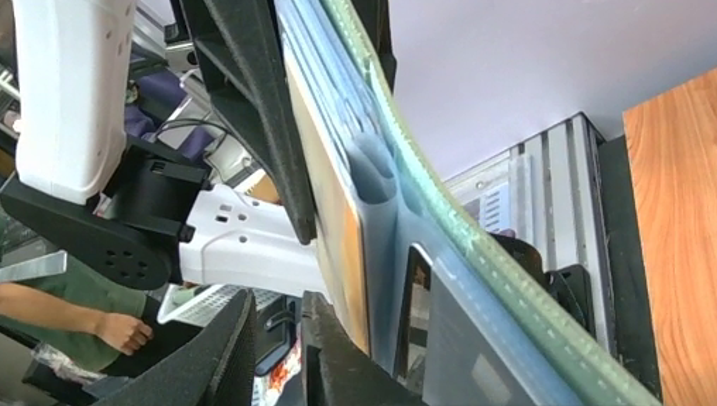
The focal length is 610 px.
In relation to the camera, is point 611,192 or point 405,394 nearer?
point 405,394

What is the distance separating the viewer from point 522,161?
71.4cm

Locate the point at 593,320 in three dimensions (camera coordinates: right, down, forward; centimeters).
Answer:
(19.3, 9.8, 51.6)

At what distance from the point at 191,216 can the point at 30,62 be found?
0.485ft

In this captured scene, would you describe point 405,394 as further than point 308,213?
No

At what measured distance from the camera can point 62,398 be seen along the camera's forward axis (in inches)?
142.34

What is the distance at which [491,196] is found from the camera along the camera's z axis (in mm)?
710

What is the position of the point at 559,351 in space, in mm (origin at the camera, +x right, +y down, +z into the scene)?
(27, 20, 85)

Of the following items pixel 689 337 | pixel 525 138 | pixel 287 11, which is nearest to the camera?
pixel 287 11

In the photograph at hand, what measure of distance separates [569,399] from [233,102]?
0.15 metres

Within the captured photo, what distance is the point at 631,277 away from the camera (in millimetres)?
533

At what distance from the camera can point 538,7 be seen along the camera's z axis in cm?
61.3

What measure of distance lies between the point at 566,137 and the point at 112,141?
1.622 ft

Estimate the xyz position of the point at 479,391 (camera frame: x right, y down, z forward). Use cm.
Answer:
(2.0, 3.1, 10.0)

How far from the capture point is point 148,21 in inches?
23.76

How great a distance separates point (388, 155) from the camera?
111mm

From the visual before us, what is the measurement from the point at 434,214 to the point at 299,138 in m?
0.07

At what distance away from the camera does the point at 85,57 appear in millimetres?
307

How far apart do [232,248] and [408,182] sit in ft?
1.02

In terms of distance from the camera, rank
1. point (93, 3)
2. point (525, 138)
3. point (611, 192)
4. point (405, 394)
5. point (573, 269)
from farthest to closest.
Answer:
point (525, 138) → point (611, 192) → point (573, 269) → point (93, 3) → point (405, 394)

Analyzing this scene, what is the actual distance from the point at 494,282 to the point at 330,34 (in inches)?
2.58

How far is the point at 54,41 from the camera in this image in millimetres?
299

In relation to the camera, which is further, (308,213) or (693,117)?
(693,117)
